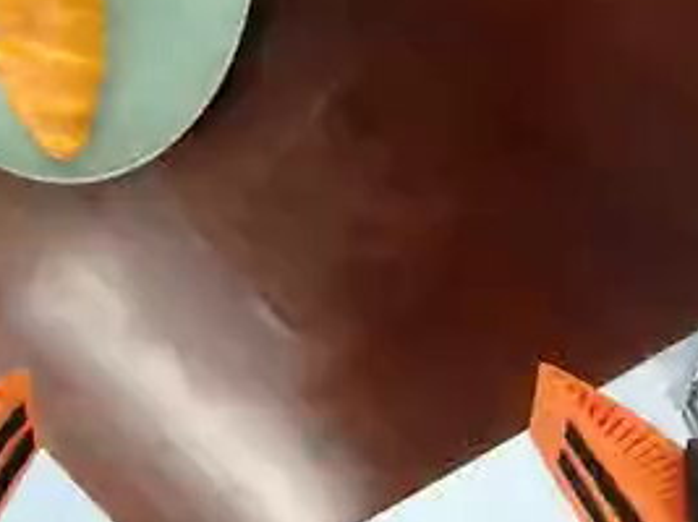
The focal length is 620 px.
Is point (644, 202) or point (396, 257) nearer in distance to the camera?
point (644, 202)

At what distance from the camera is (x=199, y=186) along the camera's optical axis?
0.354m

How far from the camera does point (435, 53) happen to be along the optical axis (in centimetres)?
30.1

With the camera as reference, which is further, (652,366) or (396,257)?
(652,366)

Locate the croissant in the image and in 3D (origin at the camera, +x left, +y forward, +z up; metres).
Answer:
(43,14), at (0.152, 0.292, 0.123)

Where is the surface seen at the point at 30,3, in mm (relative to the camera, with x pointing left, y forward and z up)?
(157, 289, 127)

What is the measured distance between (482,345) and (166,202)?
19.7 centimetres

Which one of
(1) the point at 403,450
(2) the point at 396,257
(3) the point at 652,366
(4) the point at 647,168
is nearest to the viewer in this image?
(4) the point at 647,168

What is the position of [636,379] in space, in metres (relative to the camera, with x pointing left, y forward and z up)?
(-0.468, 1.100, -0.194)

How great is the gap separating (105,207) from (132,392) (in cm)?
13.0

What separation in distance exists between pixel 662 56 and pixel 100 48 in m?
0.271

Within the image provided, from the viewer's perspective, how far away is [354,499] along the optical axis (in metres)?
0.401

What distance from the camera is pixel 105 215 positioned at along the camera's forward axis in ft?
1.232

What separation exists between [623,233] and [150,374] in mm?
291

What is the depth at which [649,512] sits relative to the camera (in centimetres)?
13.4

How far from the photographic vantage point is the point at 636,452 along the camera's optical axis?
5.80 inches

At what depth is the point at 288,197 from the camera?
343 millimetres

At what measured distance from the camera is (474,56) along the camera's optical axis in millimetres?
298
